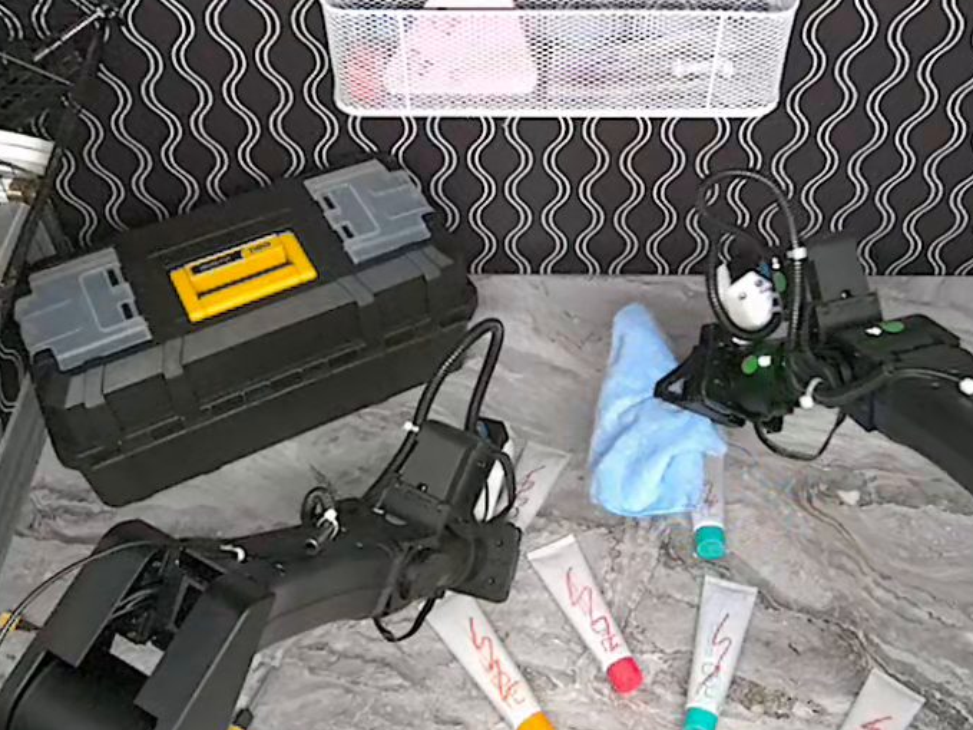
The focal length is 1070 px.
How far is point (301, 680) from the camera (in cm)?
93.2
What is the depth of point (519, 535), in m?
0.88
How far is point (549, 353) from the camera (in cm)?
116.4
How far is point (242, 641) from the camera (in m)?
0.51
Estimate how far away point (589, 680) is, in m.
0.93
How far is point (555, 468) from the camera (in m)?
1.06
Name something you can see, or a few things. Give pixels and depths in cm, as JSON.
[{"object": "black toolbox yellow latch", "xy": [247, 329], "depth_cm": 96.3}, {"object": "white tube dark blue cap", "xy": [889, 706], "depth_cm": 91.2}, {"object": "white tube orange cap", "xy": [463, 621], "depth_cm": 94.7}, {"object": "white tube teal cap", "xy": [722, 615], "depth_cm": 95.3}]
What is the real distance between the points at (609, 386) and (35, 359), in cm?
50.4
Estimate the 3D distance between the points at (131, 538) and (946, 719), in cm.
70.4
